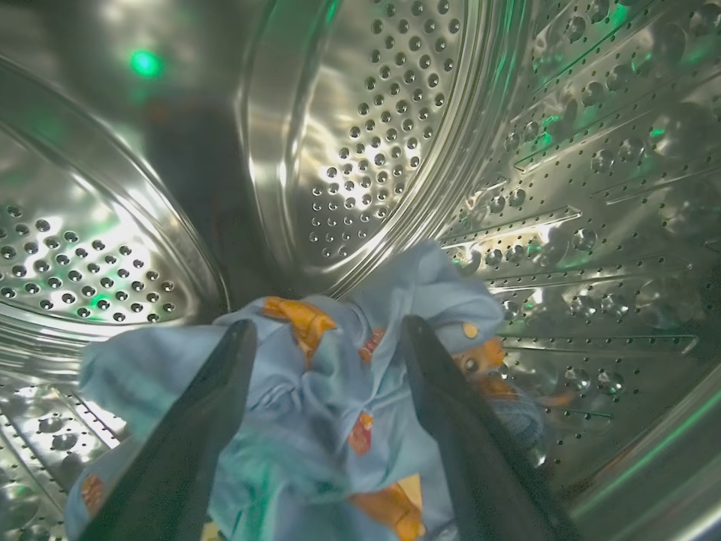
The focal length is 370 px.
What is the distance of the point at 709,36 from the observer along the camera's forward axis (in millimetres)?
175

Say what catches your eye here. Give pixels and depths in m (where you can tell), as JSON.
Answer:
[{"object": "washing machine", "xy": [384, 113], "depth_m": 0.298}, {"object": "blue clothes", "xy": [324, 406]}]

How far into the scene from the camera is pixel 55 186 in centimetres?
23.6

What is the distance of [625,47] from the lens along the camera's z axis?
0.212 meters

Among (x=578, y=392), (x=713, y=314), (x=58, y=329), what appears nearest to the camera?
(x=713, y=314)

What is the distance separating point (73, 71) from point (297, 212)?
0.175 m

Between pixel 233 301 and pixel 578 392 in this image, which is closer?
pixel 578 392

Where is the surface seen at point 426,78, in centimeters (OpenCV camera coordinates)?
(5.4, -15.6, 29.5)

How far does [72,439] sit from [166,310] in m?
0.123

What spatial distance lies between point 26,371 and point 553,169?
432 millimetres

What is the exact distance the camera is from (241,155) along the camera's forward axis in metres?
0.254

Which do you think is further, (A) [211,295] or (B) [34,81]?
(A) [211,295]

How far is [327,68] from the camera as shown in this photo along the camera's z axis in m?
0.256

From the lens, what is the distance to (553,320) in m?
0.250

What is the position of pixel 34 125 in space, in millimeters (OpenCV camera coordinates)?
(-202, -89, 205)

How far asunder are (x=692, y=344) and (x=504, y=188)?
0.160 metres

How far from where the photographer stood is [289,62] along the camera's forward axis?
0.237 meters

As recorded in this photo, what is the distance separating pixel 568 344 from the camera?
0.239 meters
